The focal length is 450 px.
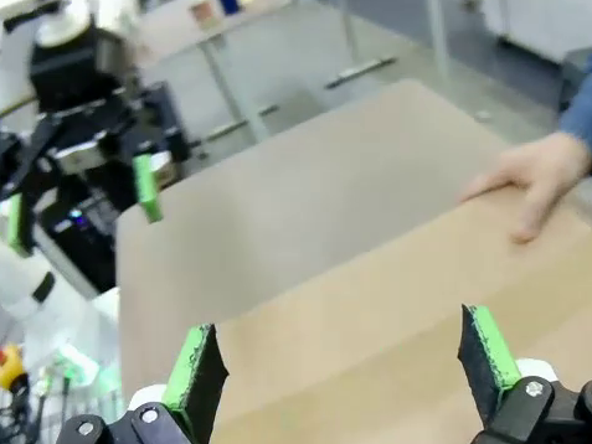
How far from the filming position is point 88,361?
66.8 cm

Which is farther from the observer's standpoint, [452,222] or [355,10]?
[355,10]

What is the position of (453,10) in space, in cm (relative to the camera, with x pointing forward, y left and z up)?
(313.0, -121.3, 165.9)

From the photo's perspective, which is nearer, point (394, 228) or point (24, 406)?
point (394, 228)

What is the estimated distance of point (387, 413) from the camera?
27.2 cm

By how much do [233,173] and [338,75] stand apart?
2196mm

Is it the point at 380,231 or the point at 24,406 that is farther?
the point at 24,406

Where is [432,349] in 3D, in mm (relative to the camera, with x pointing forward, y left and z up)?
(296, -94, -88)

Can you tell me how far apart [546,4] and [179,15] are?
1.821 m

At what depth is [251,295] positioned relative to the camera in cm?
53.9

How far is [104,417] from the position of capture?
0.631 metres

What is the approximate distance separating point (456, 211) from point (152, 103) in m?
0.266

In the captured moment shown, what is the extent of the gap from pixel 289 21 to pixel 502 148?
3712 mm

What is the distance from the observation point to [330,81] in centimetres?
272.8

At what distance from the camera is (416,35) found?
114.44 inches

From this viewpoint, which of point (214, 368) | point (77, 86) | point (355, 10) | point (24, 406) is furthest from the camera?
point (355, 10)

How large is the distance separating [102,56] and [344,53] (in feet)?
9.623

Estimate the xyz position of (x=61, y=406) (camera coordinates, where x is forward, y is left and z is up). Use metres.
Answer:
(0.645, 0.395, -0.305)

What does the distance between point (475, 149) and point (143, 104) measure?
47.4 centimetres

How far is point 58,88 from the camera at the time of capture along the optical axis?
0.275m

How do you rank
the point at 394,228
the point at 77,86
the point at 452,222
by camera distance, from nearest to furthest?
the point at 77,86, the point at 452,222, the point at 394,228

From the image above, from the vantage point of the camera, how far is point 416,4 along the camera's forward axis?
11.123 feet

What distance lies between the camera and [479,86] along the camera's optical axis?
224.1 centimetres
